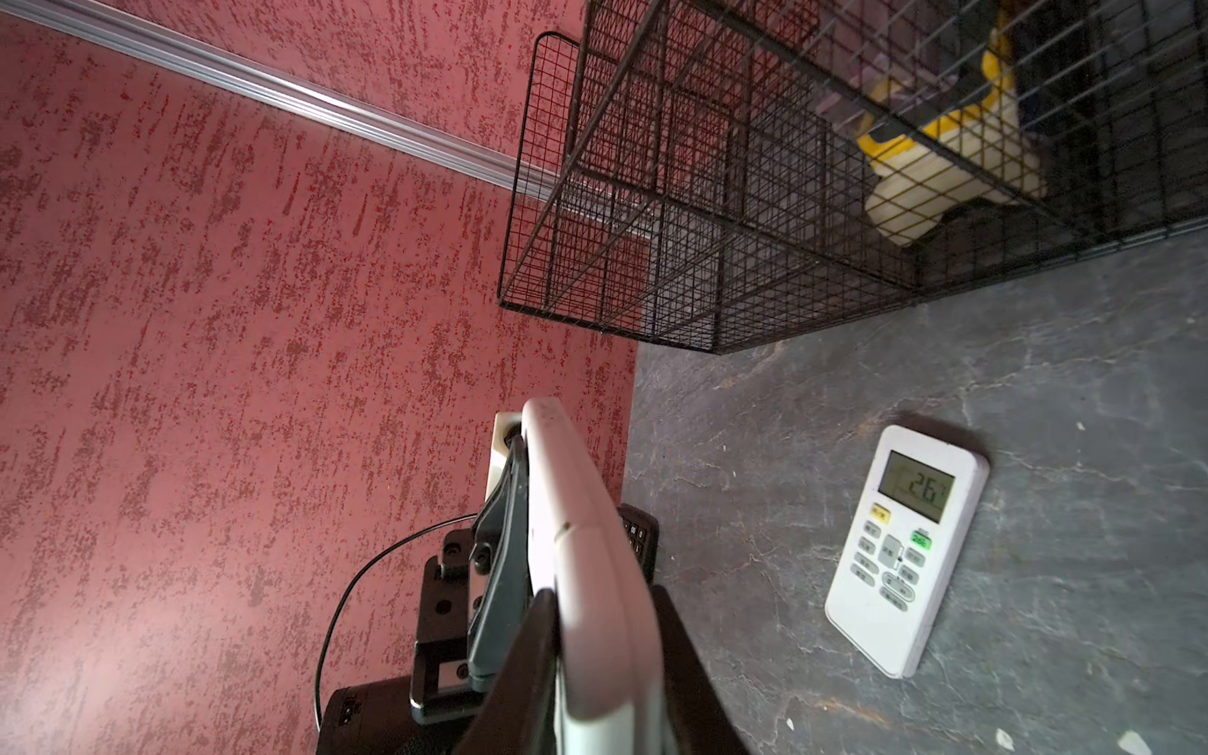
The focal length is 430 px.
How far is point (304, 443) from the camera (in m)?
0.557
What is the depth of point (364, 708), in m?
0.209
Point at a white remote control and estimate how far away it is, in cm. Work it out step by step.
Location: (925, 483)
Edge pixels: (864, 653), (939, 441)
Size in pixels = sqrt((939 - 864)**2 + (653 - 441)**2) = 225 px
Actual size ~ 12.9 cm
Distance = focal length * actual size / size in pixels = 430 * 12.9 / 225 = 24.7 cm
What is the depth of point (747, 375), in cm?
43.0
